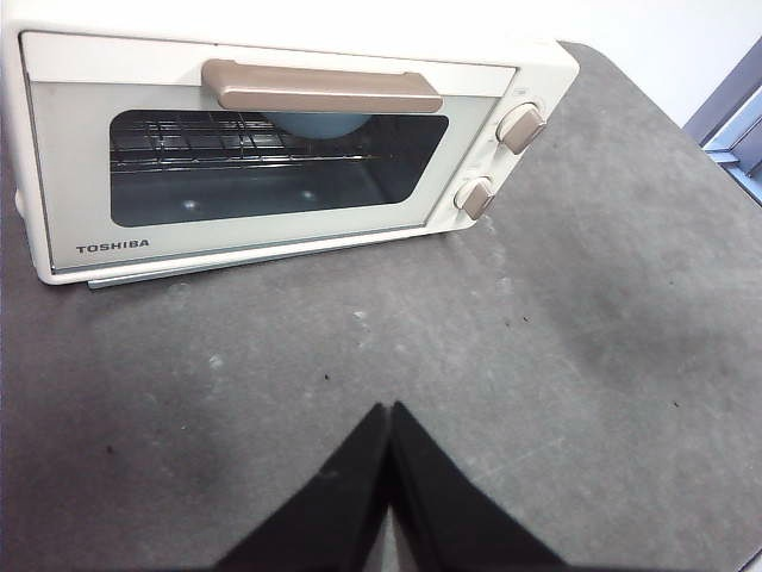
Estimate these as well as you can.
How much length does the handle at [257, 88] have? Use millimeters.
about 135mm
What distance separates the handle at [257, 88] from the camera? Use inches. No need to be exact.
about 10in
